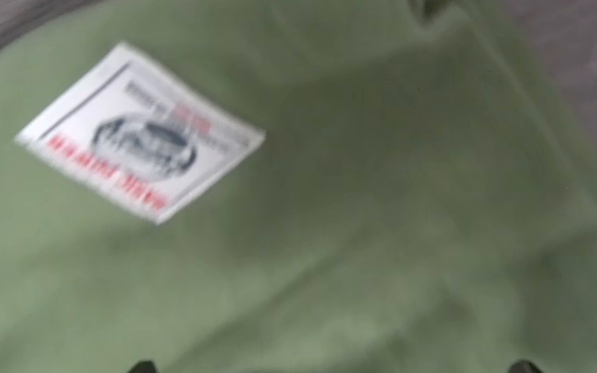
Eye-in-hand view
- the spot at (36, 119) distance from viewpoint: 112 millimetres.
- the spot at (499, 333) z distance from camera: 114 millimetres.
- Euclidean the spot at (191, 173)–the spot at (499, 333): 85 millimetres.
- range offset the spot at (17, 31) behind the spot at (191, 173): 21 millimetres.
